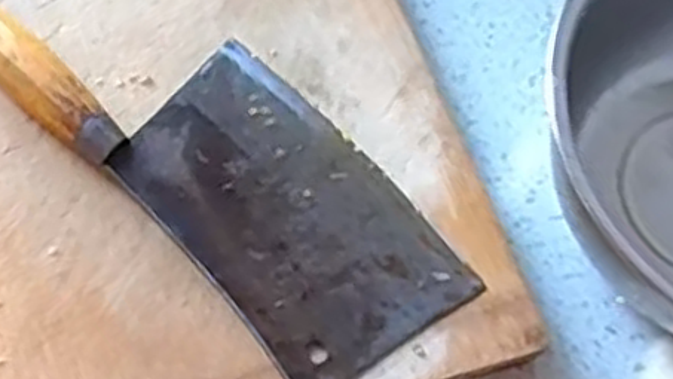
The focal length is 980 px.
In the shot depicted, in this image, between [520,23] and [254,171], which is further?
[520,23]

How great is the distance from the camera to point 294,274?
476 mm

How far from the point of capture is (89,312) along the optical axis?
45.7 cm

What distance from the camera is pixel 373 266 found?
48.6cm

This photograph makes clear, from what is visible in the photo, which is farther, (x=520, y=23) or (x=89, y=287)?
(x=520, y=23)

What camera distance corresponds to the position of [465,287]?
0.49m

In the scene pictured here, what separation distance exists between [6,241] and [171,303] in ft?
0.28

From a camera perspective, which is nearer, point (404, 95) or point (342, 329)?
point (342, 329)

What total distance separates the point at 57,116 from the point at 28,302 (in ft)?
0.30

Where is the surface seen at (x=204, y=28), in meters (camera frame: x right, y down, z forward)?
(-0.071, -0.087, 0.528)

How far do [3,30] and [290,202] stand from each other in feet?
0.56

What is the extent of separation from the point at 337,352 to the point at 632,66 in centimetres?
22.9

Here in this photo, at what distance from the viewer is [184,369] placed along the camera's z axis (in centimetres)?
45.7

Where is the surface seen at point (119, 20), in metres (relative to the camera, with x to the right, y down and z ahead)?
(-0.118, -0.093, 0.524)

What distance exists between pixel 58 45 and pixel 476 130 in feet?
0.76

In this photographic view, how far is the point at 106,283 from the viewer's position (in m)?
0.47

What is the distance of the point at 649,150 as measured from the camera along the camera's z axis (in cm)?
56.0

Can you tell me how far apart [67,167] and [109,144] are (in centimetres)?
3.1

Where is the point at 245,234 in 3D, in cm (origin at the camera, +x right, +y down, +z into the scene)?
(-4.4, 2.2, 47.9)

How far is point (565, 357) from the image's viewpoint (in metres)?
0.51

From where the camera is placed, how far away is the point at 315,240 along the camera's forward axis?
48.5 centimetres
